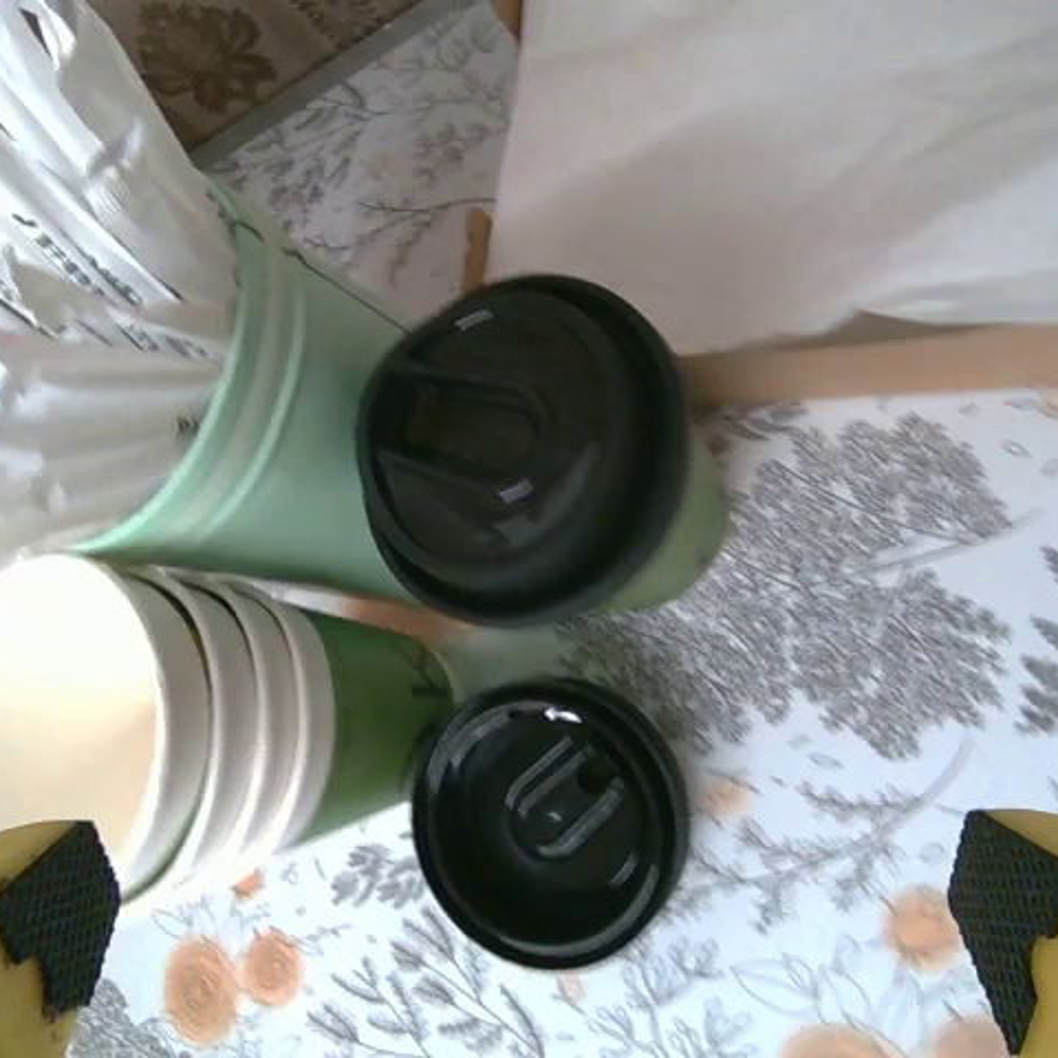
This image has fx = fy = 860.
Query: Is the black lid @ column 549, row 810's width under 100 mm?
Result: Yes
Query: Please report the distance between the lens and the cup @ column 69, row 693.
Result: About 231 mm
Query: I want to know how far the cup @ column 69, row 693 is from the black lid @ column 549, row 810.
Result: About 151 mm
Query: What's the depth to the black lid @ column 549, row 810?
Result: About 287 mm
